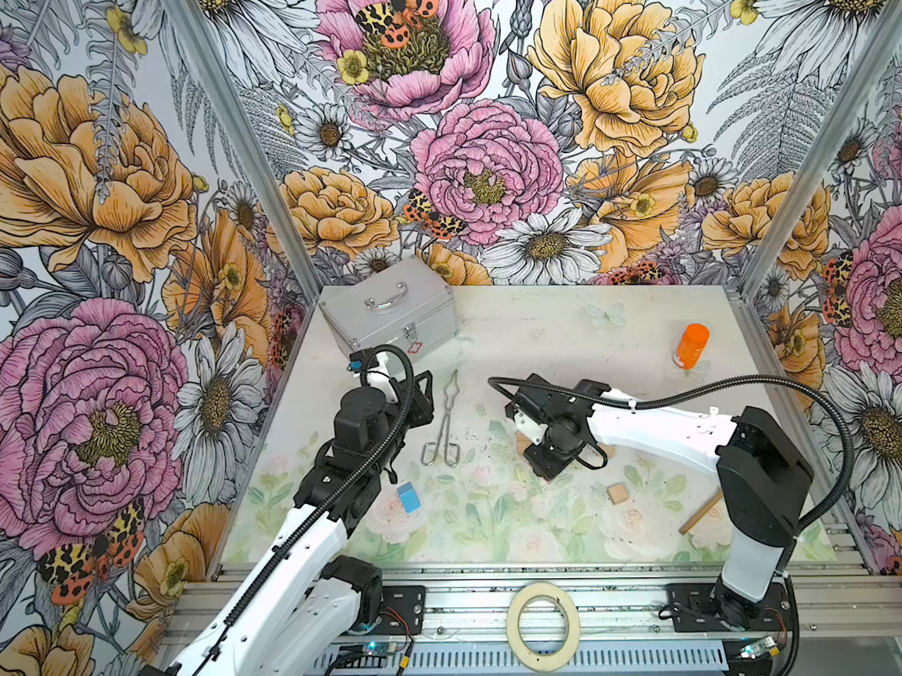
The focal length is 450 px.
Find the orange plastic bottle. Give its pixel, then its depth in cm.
(696, 336), 101.5 cm
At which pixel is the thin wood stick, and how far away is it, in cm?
(702, 511), 85.9 cm
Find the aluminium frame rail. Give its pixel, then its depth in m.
(420, 603), 0.753 m
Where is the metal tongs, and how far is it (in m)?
(451, 449), 0.932 m
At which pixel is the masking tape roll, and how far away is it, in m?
(550, 589), 0.748 m
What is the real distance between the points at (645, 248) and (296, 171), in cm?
84.9
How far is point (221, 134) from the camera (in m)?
0.87
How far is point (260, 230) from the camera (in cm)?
100.5
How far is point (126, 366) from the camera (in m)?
0.66
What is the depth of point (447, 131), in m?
0.94
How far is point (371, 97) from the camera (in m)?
0.88
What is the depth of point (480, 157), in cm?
98.2
